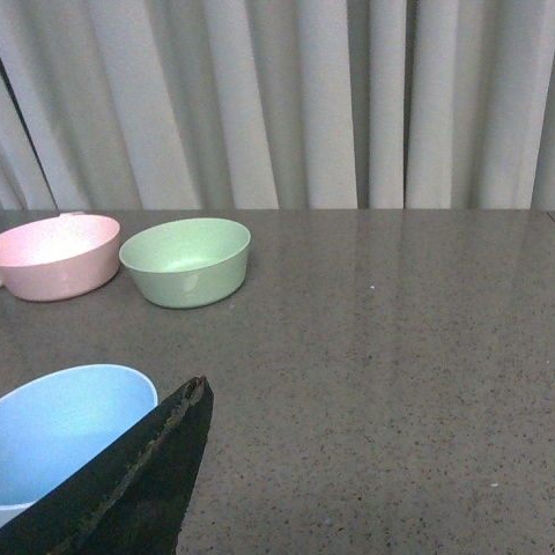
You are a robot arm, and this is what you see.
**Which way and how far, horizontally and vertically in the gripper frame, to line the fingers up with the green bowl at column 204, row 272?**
It's 0.130m to the left and 0.117m down.

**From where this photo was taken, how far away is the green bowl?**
0.388m, roughly.

